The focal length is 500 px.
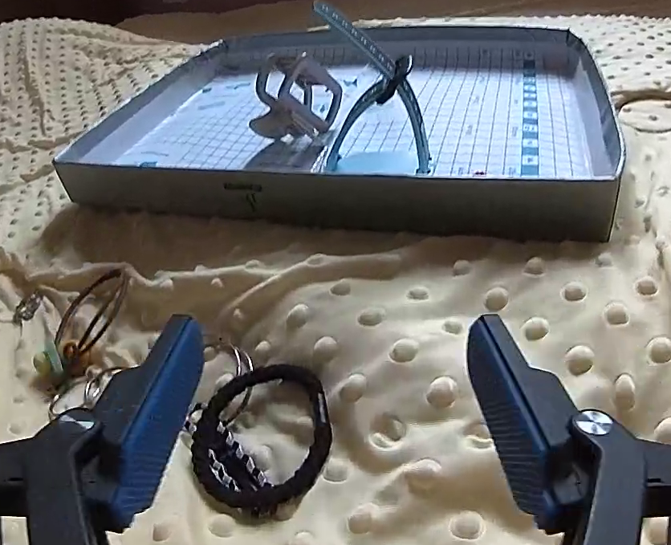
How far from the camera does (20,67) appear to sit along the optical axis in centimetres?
52.5

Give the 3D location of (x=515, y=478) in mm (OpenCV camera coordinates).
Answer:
(33, 40, 83)

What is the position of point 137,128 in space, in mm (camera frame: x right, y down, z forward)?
(-163, -114, 369)

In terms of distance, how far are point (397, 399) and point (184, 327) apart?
0.077 meters

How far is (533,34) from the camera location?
1.163 feet

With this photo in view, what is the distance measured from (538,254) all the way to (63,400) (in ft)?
0.712

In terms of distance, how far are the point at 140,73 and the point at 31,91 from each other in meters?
0.166

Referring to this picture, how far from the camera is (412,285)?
0.626ft

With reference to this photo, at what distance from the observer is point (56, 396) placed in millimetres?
201

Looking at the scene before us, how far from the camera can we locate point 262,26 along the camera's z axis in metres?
0.937

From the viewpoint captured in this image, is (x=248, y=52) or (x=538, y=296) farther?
(x=248, y=52)

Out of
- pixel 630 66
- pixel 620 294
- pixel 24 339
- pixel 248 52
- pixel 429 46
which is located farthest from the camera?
pixel 248 52

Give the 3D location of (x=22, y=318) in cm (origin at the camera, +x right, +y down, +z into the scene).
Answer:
(-18.2, 3.3, 24.8)

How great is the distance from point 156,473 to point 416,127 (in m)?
0.187

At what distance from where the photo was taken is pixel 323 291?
0.197 meters

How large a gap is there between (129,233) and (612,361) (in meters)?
0.261

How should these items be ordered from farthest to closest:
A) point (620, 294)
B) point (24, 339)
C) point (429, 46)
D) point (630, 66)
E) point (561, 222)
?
point (429, 46), point (630, 66), point (24, 339), point (561, 222), point (620, 294)

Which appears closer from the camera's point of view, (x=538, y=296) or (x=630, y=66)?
(x=538, y=296)

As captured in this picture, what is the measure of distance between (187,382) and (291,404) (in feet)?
0.244

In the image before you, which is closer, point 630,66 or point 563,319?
point 563,319

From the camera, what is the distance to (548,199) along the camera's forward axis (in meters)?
0.189

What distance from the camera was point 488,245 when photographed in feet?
0.662

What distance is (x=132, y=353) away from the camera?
0.715 ft
